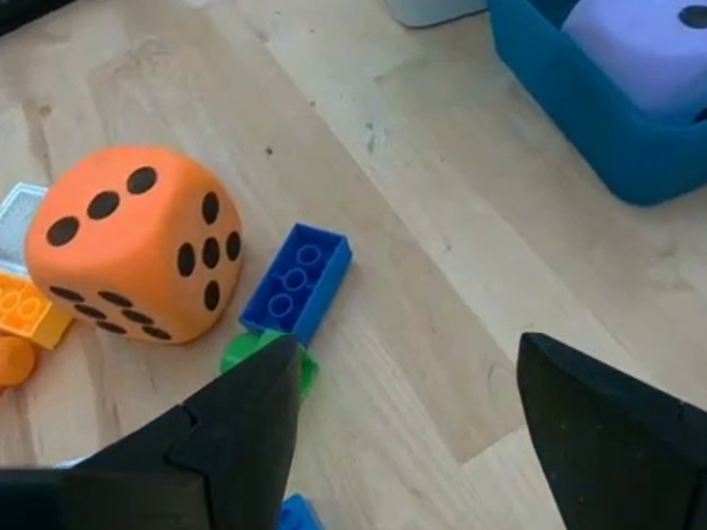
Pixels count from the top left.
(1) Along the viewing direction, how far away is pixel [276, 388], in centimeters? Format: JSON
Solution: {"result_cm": 8.2}
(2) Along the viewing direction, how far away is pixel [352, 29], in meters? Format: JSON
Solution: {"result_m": 0.423}
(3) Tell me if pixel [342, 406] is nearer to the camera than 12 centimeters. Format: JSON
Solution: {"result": false}
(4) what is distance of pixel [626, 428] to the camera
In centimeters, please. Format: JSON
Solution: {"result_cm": 6.9}
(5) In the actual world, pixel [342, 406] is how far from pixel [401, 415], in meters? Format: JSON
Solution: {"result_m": 0.030}
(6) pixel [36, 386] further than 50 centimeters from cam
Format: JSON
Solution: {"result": false}
